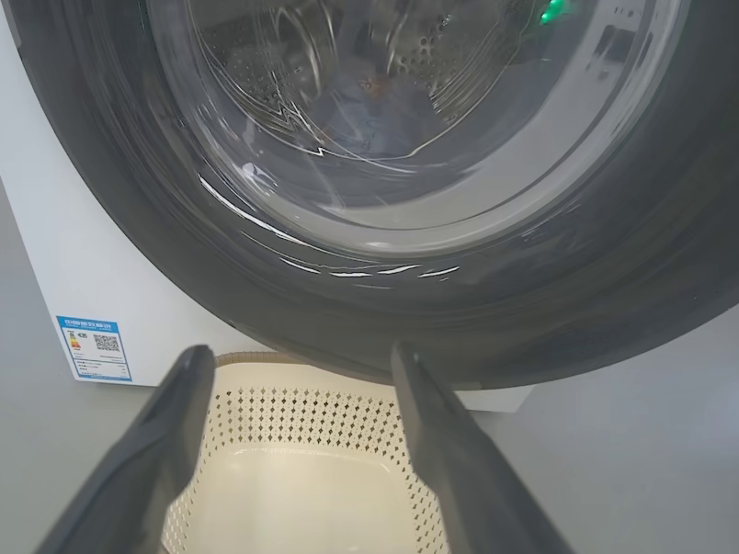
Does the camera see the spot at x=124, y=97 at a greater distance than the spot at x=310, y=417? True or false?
False.
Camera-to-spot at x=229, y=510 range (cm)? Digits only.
45.6
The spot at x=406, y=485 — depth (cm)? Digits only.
51.1
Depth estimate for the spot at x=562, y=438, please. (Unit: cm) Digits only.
62.0
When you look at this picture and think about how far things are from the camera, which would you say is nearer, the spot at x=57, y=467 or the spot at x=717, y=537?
spot at x=57, y=467
